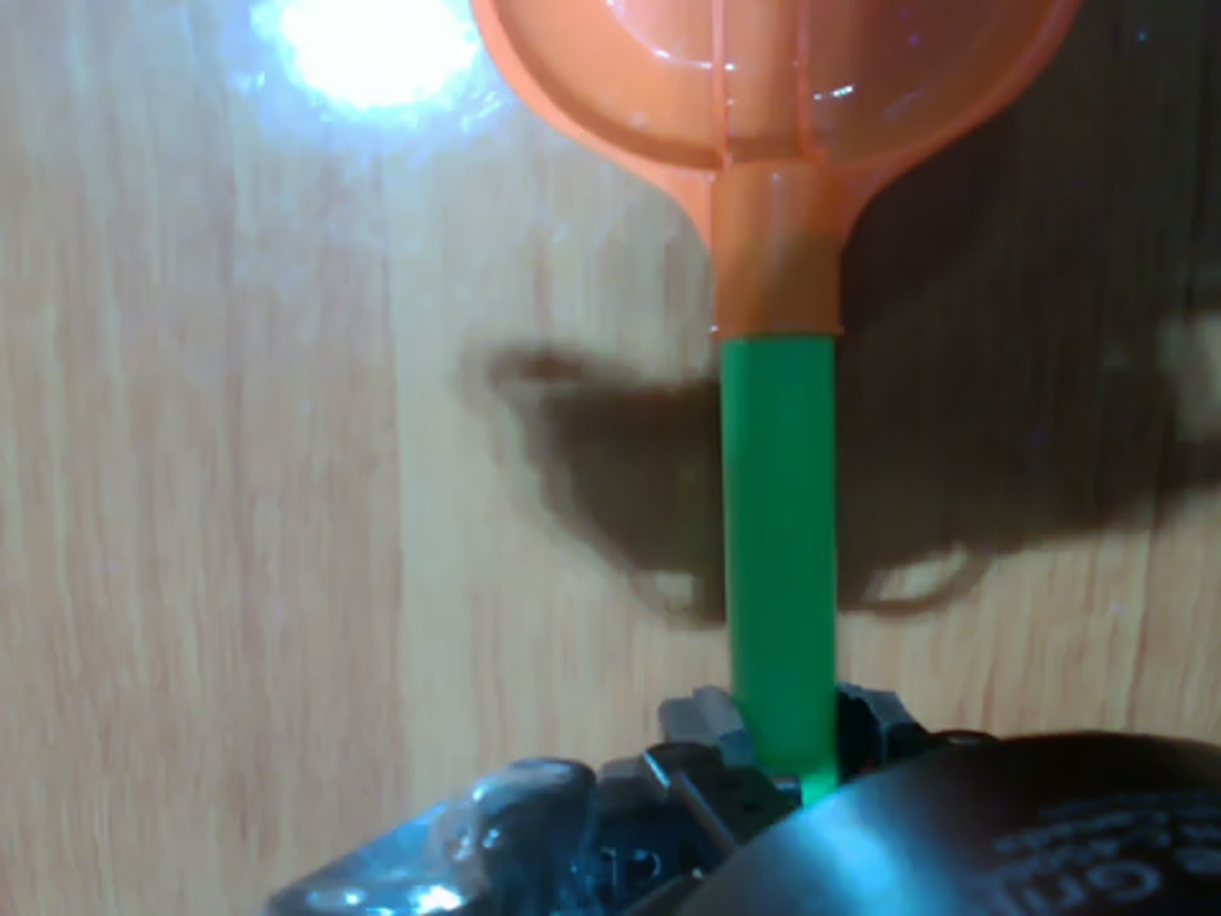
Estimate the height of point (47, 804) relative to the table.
0.0 centimetres
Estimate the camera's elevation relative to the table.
24.1 centimetres
